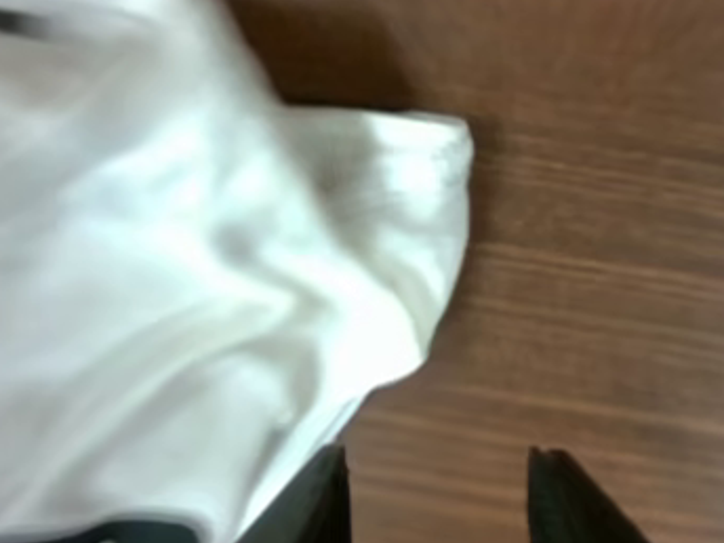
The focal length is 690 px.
Q1. Quick one: fingertip distance to the white cloth at (127, 259)?
A. 2 inches
B. 6 inches
C. 4 inches
D. 11 inches
A1. C.

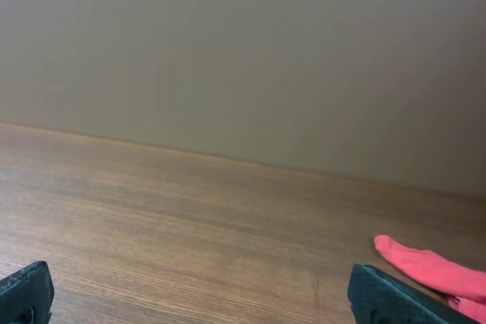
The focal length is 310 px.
Q2. Quick one: fingertip distance to the red garment at (480, 297)?
A. 10 inches
B. 15 inches
A2. B.

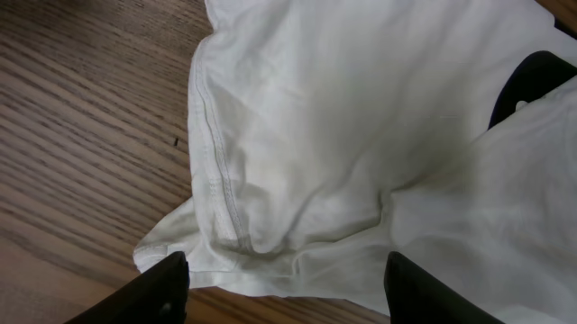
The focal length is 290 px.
Q3. Quick one: fingertip distance to the white cloth at (345, 88)?
A. 3 inches
B. 2 inches
A3. A.

